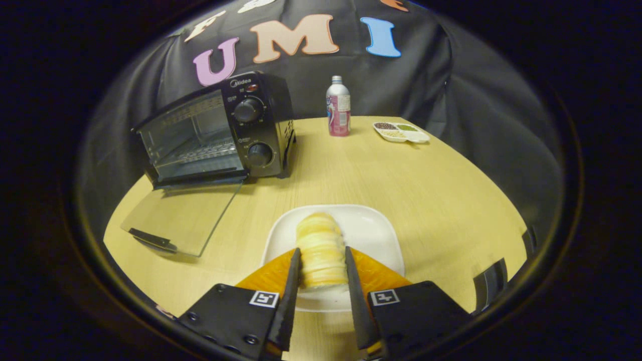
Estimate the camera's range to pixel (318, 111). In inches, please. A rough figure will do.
25in
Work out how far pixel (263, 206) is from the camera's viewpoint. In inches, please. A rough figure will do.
9in
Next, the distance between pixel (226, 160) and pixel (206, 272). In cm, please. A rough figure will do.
24cm
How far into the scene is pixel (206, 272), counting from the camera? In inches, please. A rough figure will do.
5in
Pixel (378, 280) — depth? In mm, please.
85mm
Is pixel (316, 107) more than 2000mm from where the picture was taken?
no
